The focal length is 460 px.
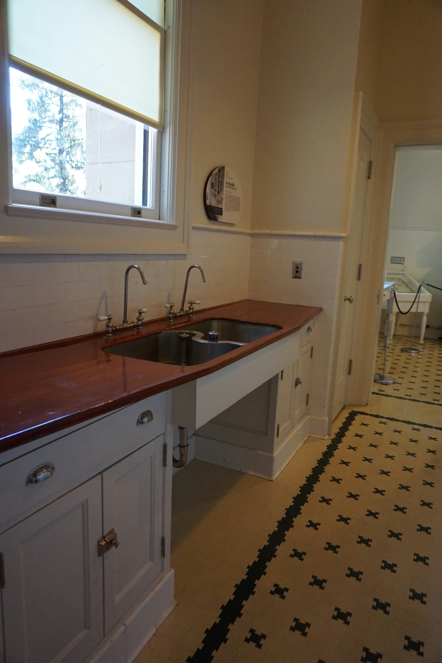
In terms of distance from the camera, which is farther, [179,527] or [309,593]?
[179,527]

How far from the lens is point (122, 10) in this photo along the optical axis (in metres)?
2.11

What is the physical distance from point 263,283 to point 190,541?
2014mm

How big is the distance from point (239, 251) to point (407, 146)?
167 centimetres

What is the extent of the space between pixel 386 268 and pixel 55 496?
728 cm

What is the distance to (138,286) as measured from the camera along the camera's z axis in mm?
2367

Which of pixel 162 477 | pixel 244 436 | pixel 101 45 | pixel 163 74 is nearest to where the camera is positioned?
pixel 162 477

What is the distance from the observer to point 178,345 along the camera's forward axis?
2.36 m

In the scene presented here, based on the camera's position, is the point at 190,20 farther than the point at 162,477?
Yes

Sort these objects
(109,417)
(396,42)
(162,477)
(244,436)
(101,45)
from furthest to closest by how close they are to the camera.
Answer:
(396,42), (244,436), (101,45), (162,477), (109,417)

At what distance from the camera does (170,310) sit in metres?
2.56

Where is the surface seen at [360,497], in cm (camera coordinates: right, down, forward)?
(82, 97, 268)

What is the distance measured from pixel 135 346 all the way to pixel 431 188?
696 centimetres

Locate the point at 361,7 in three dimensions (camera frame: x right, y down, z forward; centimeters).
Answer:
(91, -210, 296)

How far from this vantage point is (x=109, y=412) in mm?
1330

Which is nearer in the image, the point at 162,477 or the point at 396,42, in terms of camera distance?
the point at 162,477

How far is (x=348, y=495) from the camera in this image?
106 inches

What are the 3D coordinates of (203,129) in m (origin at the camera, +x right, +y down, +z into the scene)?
(-0.11, -1.22, 2.77)

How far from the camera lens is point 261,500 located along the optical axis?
8.48 ft

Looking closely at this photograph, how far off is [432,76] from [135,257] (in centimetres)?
281

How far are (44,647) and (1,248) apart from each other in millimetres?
1227

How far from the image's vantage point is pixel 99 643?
4.75 ft

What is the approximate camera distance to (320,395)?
11.4 ft
